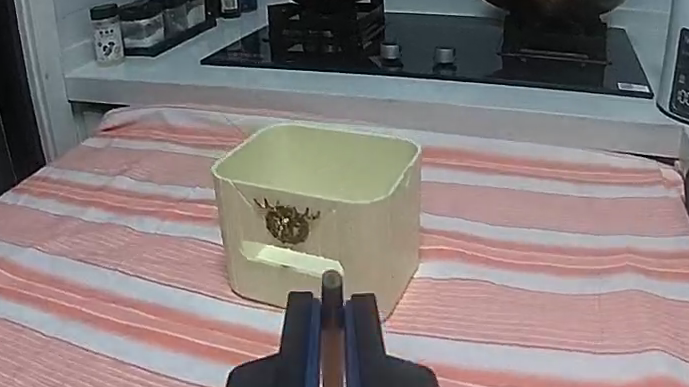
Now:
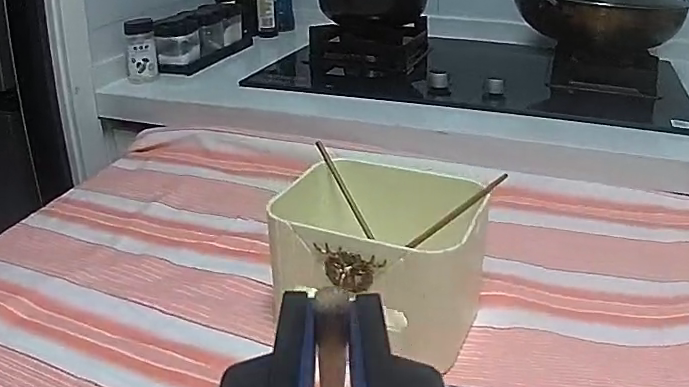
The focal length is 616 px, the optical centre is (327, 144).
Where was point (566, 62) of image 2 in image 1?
[518, 31]
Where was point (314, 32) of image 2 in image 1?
[273, 11]
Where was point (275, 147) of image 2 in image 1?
[235, 121]
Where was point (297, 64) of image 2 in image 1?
[258, 42]
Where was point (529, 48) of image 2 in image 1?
[482, 19]
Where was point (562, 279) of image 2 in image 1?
[503, 234]
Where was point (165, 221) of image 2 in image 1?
[129, 192]
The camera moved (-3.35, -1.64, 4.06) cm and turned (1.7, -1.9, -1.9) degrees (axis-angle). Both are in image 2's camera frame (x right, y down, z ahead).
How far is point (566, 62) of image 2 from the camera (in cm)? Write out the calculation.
In image 1: (518, 31)
Lens distortion: too large to triangulate
Depth ≈ 98.1 cm
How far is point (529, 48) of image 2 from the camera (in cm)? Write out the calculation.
In image 1: (482, 19)
Lens distortion: too large to triangulate
Depth ≈ 121.2 cm
